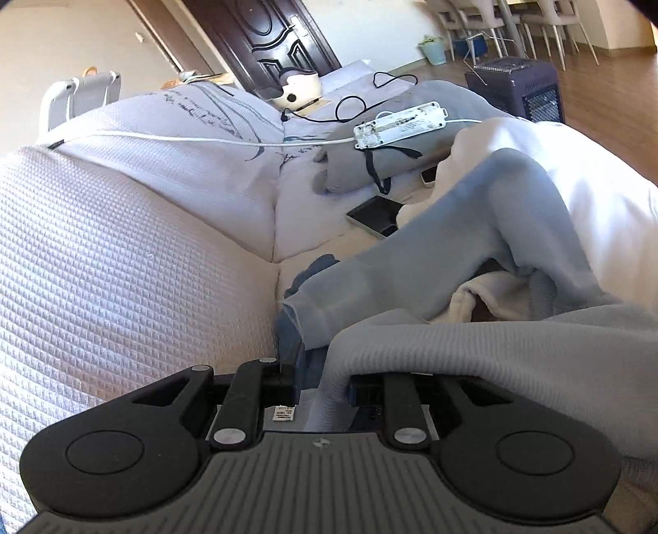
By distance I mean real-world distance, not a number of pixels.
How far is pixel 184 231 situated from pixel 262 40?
3310 mm

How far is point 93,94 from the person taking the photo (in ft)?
1.673

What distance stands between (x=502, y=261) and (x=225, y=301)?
30.8cm

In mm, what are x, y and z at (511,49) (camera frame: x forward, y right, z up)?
(1671, 1611, 1889)

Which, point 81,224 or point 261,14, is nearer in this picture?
point 81,224

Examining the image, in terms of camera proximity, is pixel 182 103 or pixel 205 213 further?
pixel 182 103

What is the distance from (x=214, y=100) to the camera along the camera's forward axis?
3.183 ft

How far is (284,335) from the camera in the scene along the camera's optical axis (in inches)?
13.26

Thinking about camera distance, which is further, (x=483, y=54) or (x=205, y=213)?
(x=483, y=54)

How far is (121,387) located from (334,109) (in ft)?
3.945

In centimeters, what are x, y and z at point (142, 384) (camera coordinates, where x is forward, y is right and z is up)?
(22.5, -15.5, -9.6)

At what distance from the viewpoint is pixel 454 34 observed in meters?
2.148

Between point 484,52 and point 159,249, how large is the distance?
3156 millimetres

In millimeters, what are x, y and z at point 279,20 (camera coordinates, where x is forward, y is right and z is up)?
(2407, -421, 2692)

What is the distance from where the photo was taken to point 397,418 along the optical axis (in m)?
0.065

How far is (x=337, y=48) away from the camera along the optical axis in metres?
2.634

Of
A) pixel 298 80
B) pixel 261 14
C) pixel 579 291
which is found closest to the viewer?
pixel 579 291

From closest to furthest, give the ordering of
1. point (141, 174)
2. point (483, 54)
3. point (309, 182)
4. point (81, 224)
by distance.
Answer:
point (81, 224), point (141, 174), point (309, 182), point (483, 54)

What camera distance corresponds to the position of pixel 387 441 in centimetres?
5.8

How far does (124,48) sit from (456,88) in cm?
147.5

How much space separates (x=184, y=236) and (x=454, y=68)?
9.732ft

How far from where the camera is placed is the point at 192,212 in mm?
477

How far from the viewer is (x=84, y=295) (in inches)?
9.32
